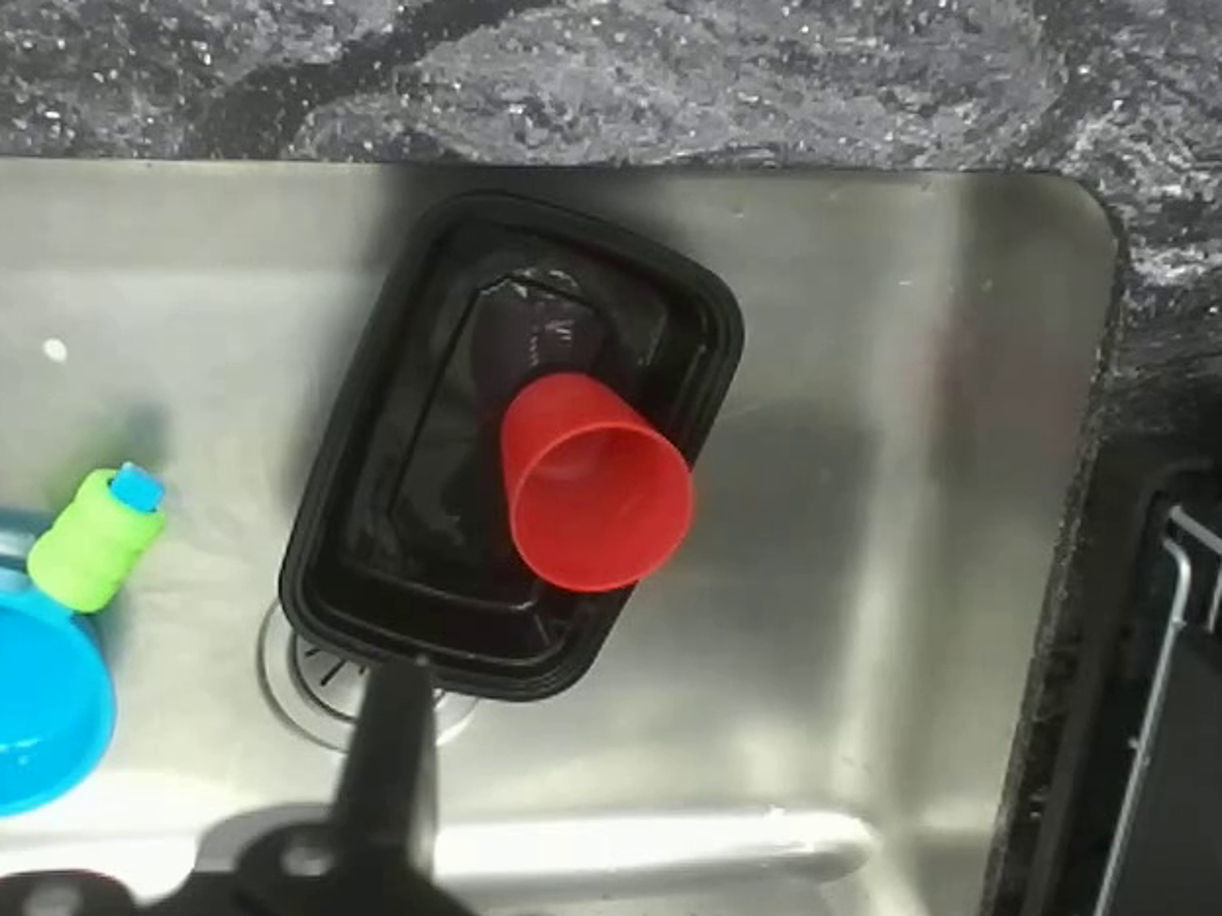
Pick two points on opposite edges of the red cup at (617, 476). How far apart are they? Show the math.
True size ≈ 7.7 cm
Opposite edges: (505, 494), (687, 466)
Size in pixels = √((687 − 505)² + (494 − 466)²) = 184 px
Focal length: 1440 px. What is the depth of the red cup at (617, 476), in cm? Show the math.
Depth = focal length × true size ÷ size in pixels = 1440 × 7.7 ÷ 184 = 60.3 cm
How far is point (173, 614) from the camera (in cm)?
68.1
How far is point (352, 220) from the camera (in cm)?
60.8
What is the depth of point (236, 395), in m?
0.637
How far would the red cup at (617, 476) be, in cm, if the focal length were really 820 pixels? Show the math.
Depth = focal length × true size ÷ size in pixels = 820 × 7.7 ÷ 184 = 34.3 cm
